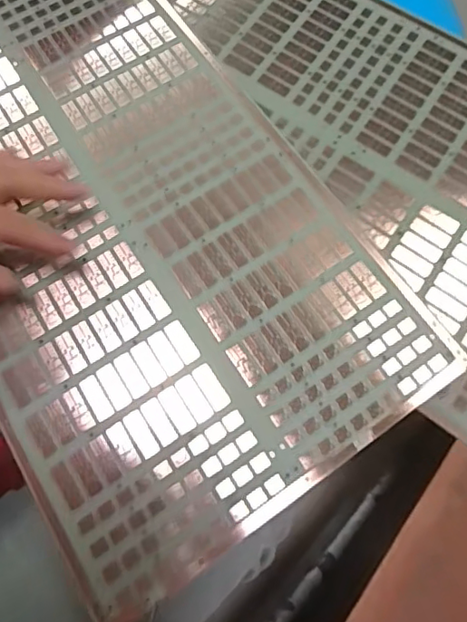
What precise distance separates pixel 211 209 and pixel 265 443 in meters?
0.142

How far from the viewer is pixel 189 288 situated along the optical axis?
1.105 feet

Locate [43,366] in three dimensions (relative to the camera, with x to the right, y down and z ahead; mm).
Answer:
(-112, 30, 316)

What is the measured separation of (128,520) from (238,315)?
12.5cm

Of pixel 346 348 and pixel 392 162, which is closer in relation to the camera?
pixel 346 348

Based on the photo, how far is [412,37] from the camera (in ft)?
1.277

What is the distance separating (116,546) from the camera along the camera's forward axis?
0.302 metres

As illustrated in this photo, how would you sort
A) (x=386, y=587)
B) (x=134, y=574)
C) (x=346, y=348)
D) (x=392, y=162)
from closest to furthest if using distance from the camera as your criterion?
(x=134, y=574) → (x=346, y=348) → (x=392, y=162) → (x=386, y=587)

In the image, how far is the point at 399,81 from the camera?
38.3 cm

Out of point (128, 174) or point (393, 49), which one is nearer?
point (128, 174)

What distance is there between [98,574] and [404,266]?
246 mm

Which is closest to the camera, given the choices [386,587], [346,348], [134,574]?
[134,574]

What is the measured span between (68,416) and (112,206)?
0.423ft

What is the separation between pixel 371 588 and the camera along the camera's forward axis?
1.445 ft

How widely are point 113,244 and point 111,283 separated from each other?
25 millimetres

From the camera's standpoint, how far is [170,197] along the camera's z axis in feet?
1.138

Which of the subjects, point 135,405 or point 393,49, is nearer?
point 135,405

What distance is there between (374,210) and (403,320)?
73 mm

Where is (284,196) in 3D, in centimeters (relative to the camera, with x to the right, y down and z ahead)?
(3.2, -7.6, 35.3)

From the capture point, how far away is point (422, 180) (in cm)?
37.1

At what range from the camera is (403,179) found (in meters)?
0.371

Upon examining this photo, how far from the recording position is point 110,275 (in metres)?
0.331

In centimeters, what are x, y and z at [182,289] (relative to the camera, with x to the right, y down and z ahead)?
(-3.2, -1.6, 33.6)
